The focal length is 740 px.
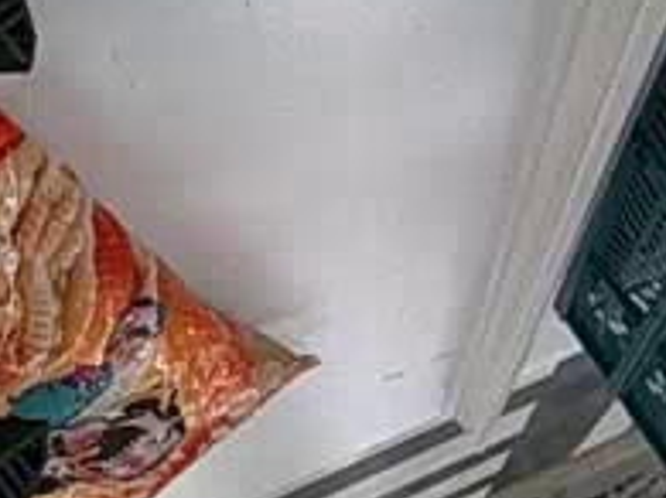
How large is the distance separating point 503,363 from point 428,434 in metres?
3.449

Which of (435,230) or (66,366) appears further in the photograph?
(435,230)

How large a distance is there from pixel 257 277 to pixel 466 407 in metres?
0.299

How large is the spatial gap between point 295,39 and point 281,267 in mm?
128

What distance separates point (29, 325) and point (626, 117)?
0.204 metres

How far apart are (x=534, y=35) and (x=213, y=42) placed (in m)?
0.121

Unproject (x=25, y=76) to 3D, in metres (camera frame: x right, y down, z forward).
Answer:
(-0.081, -0.045, 0.191)

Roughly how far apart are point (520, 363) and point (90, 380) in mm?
276

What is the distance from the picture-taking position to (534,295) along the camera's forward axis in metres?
0.380

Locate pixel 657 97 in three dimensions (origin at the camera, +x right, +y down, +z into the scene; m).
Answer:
(0.135, -0.063, 0.308)

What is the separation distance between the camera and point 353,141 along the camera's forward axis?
0.274 metres

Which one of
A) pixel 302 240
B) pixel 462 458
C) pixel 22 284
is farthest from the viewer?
pixel 462 458

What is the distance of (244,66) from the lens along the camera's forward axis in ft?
0.724

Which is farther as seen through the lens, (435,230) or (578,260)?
(578,260)

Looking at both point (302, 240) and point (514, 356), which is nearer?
point (302, 240)

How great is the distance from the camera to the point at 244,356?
0.988 feet

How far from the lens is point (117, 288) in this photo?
22.6cm

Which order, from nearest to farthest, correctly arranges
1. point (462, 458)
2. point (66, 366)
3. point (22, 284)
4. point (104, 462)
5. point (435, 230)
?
1. point (22, 284)
2. point (66, 366)
3. point (104, 462)
4. point (435, 230)
5. point (462, 458)

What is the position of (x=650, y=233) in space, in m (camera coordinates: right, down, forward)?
(0.153, -0.008, 0.359)

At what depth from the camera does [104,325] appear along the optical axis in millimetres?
227

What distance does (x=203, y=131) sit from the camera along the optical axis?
237mm

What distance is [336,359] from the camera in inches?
17.20

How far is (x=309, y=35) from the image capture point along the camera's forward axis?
8.75 inches
